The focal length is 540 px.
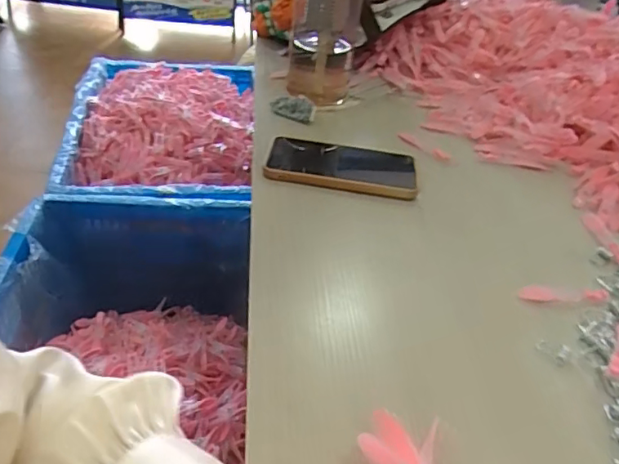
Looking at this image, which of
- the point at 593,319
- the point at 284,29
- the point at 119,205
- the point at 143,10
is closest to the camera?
the point at 593,319

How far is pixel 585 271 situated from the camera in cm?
48.8

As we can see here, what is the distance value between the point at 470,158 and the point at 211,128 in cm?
76.3

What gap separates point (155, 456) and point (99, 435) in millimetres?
28

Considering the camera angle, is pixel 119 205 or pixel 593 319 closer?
pixel 593 319

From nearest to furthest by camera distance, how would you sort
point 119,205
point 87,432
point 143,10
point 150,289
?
1. point 87,432
2. point 119,205
3. point 150,289
4. point 143,10

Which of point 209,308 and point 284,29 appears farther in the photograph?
point 209,308

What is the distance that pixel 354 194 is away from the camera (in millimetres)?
534

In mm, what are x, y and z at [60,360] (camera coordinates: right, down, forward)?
(-145, 75, 323)

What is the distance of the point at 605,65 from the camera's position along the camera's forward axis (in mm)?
698

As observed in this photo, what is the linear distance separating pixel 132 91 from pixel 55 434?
1.17 meters

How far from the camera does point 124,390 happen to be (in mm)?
285

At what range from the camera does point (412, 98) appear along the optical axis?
72.7cm

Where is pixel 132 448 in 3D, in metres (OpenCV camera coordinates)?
(-0.084, 0.102, 0.264)

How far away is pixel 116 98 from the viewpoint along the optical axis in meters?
1.32

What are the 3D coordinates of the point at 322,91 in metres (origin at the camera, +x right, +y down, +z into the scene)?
(0.016, -0.179, 0.680)

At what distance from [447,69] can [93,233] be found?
2.351 feet

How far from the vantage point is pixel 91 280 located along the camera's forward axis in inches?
43.50

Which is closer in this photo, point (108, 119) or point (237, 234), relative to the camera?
point (237, 234)

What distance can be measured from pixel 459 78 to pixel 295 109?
28.1 centimetres

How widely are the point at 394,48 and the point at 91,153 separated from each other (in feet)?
2.30

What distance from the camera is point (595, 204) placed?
56.2cm

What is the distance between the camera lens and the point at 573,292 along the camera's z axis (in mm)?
453
